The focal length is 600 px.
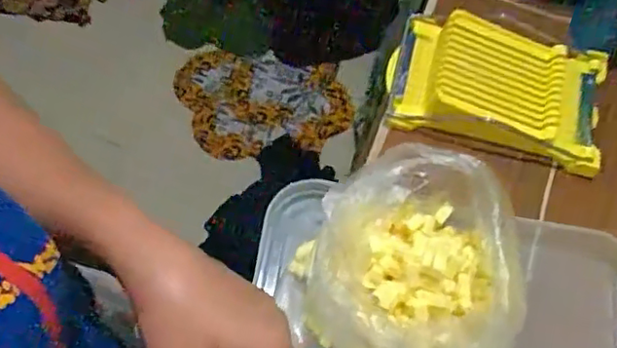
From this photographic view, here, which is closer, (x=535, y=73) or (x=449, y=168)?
(x=449, y=168)

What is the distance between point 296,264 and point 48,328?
0.237 meters

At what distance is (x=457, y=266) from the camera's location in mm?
444

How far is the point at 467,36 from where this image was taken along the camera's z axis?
0.587 metres

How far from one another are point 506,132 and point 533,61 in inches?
4.11

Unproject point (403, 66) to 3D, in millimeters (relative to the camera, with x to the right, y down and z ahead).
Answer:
(96, -108, 625)

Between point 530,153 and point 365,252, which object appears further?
point 530,153

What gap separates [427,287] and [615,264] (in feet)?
0.573

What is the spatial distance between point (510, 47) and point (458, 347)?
30.8 centimetres

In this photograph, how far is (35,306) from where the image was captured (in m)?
0.266

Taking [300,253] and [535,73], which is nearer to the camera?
[300,253]

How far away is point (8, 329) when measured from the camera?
24.7cm

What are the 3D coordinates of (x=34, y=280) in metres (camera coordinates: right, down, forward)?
(-0.127, 0.049, 0.269)

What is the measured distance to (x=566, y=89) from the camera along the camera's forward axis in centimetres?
61.0

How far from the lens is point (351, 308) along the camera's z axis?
373 millimetres

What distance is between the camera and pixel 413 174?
459mm

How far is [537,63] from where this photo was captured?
0.596 m

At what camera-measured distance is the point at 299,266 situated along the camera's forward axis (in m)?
0.484

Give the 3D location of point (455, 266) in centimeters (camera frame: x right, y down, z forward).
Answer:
(10.7, 6.7, 44.3)

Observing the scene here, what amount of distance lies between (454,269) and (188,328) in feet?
0.706

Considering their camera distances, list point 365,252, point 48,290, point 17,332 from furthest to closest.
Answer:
point 365,252 > point 48,290 > point 17,332

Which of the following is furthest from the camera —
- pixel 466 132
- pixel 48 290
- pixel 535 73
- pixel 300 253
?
pixel 535 73

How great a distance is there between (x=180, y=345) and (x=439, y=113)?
0.331 metres
